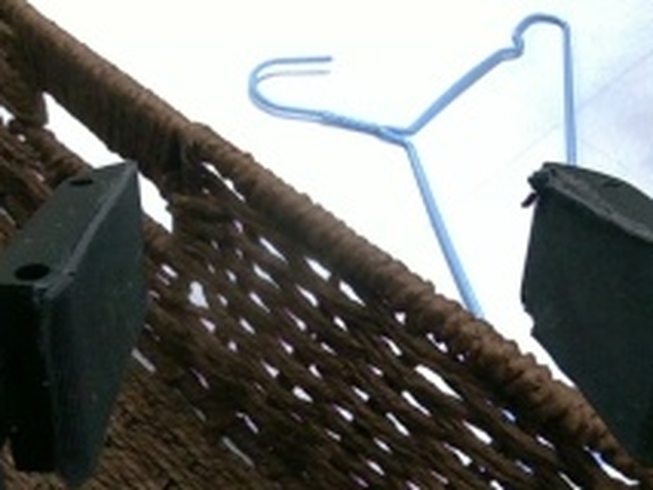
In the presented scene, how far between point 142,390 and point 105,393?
0.161 metres

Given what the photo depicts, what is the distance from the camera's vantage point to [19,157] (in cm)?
25.5

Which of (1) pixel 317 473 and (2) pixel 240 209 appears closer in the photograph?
(2) pixel 240 209

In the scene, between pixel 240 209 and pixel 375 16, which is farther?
pixel 375 16

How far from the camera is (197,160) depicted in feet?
0.609

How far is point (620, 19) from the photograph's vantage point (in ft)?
1.795

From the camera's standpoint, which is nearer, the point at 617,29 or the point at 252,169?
the point at 252,169

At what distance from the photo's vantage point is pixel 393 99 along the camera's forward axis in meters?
0.415

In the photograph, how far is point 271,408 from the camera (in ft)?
0.672

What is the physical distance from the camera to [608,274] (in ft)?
0.314

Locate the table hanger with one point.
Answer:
[406,136]

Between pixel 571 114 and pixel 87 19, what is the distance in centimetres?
31.3

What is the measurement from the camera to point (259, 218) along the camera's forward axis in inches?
7.08

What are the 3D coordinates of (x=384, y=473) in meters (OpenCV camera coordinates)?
(0.016, 0.064, 0.184)

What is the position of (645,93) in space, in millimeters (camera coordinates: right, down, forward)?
(219, -104, 473)

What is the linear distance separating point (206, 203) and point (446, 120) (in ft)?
0.819

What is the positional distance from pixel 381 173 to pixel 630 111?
0.198 m

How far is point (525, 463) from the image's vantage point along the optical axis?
5.94 inches
